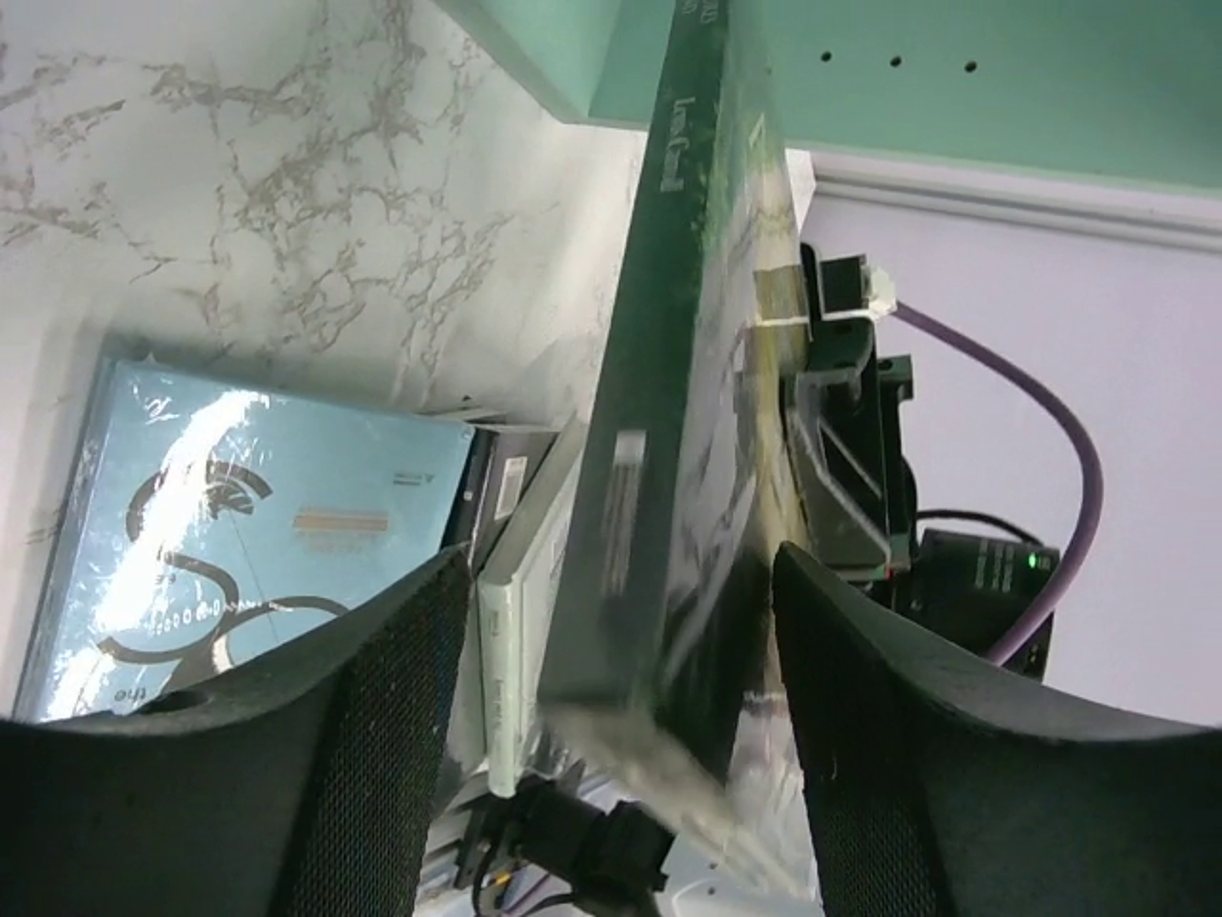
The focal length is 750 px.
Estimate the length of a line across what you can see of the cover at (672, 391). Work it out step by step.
True span ≈ 14.0 cm
Edge pixels: (669, 45), (677, 828)
Span in pixels = √((677 - 669)² + (828 - 45)²) = 783 px
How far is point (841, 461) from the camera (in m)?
0.228
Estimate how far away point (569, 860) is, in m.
0.591
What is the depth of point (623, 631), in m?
0.084
